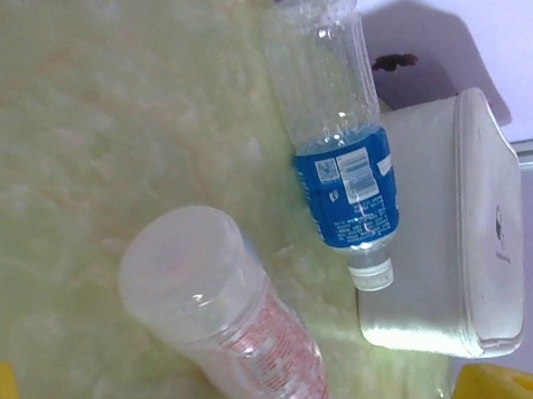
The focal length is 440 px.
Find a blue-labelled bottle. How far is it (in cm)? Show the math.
Pixel: (314, 41)
Edge pixels: (296, 150), (384, 130)
Size in the image = √((384 - 296)² + (150 - 130)²) = 90 px
Real size ≈ 6.0 cm
Distance = focal length · real size / size in the image = 440 · 6.0 / 90 = 29.3 cm
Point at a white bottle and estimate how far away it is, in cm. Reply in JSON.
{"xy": [195, 284], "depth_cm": 15.8}
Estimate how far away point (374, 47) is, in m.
0.405
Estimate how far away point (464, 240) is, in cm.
33.2
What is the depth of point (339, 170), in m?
0.281
